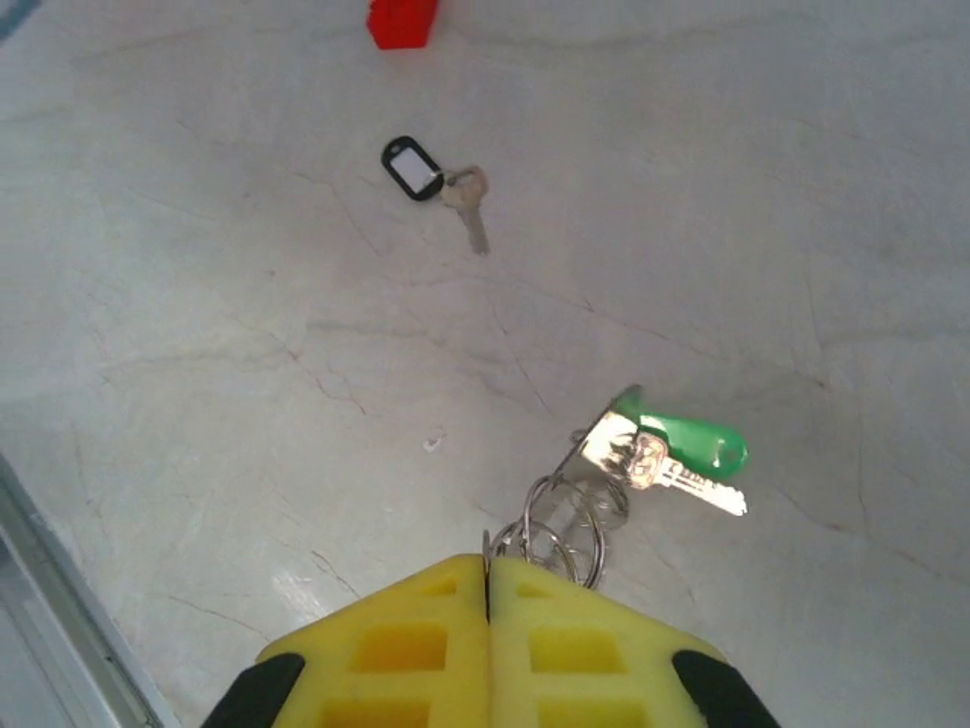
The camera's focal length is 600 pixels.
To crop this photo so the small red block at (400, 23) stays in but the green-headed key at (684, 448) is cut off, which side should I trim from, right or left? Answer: Right.
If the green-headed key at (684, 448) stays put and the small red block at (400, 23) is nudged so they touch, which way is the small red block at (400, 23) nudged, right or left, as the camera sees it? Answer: Right.
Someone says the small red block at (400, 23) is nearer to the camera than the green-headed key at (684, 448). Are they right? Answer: No.
